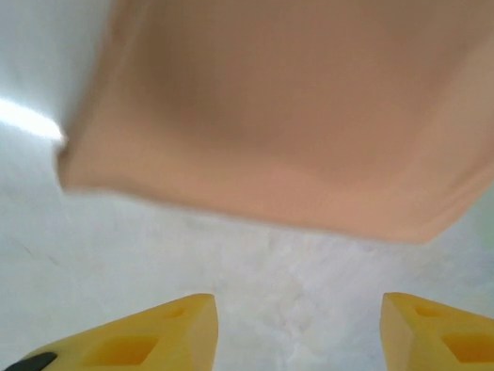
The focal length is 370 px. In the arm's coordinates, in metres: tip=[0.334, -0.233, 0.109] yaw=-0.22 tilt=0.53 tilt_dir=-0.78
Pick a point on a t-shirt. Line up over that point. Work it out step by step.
T-shirt: at (310, 87)
Going straight down, the gripper lands at: (201, 129)
Offset right in the image: about 0.050 m
Offset up in the image: about 0.009 m
Image right, in the arm's axes = (cos(yaw), sin(yaw)) = (cos(-0.22), sin(-0.22)) = (0.976, -0.218)
Image up, in the arm's axes = (-sin(yaw), cos(yaw)) = (0.218, 0.976)
Move = offset right * image right + offset up * image up = 0.050 * (0.976, -0.218) + 0.009 * (0.218, 0.976) = (0.051, -0.002) m
Goal = tip + move = (0.334, -0.233) + (0.051, -0.002) = (0.385, -0.235) m
Distance to move = sqrt(0.051^2 + (-0.002)^2) = 0.051 m
Lined up to begin with (within 0.02 m)? 0.051 >= 0.02, so no
